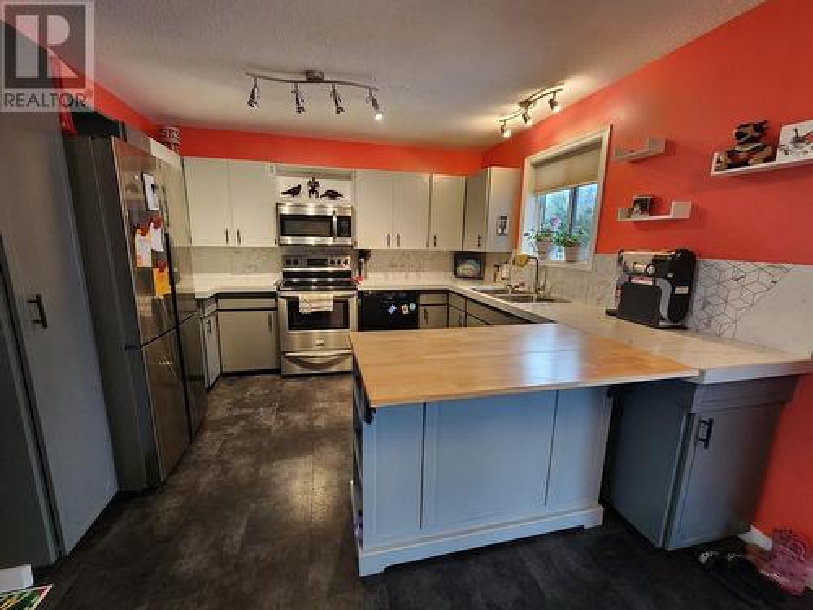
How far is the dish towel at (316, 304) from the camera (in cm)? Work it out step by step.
Opposite edges: (298, 304), (334, 301)
Real span ≈ 34.5 cm
Span in the image = √((334 - 298)² + (304 - 301)²) = 36 px
Focal length ≈ 350 px
Distance from the camera = focal length × real span / span in the image = 350 × 34.5 / 36 = 335.4 cm
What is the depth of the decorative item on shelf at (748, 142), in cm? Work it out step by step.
Opposite edges: (712, 164), (775, 152)
Real span ≈ 29.0 cm
Span in the image = √((775 - 712)² + (164 - 152)²) = 64 px
Distance from the camera = focal length × real span / span in the image = 350 × 29.0 / 64 = 158.6 cm
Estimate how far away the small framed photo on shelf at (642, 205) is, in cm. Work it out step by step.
Opposite edges: (630, 206), (653, 205)
Real span ≈ 14.1 cm
Span in the image = √((653 - 630)² + (206 - 205)²) = 23 px
Distance from the camera = focal length × real span / span in the image = 350 × 14.1 / 23 = 214.6 cm
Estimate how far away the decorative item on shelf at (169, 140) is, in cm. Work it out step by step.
Opposite edges: (173, 126), (173, 151)
Real span ≈ 24.3 cm
Span in the image = 151 - 126 = 25 px
Distance from the camera = focal length × real span / span in the image = 350 × 24.3 / 25 = 340.2 cm
